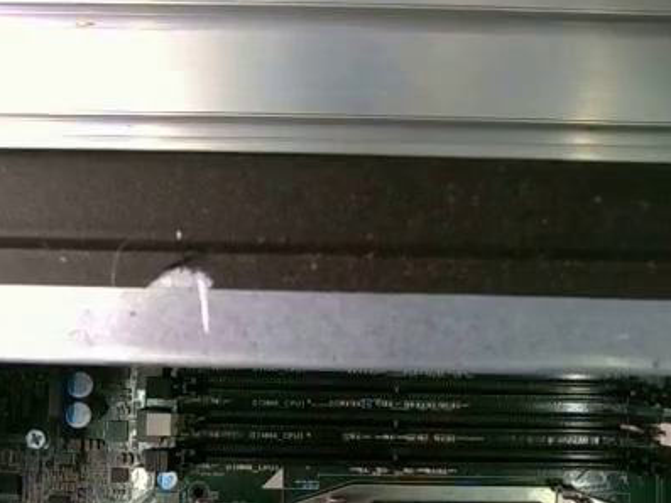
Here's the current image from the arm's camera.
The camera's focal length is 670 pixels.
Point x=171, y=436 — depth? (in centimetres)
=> 18.4 centimetres
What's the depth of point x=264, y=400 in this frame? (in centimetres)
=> 20.1 centimetres
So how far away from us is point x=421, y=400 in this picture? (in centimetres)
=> 20.3 centimetres
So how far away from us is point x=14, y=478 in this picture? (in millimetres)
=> 196 millimetres
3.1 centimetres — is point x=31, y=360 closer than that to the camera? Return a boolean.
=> false
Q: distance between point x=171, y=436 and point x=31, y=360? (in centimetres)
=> 13.5 centimetres
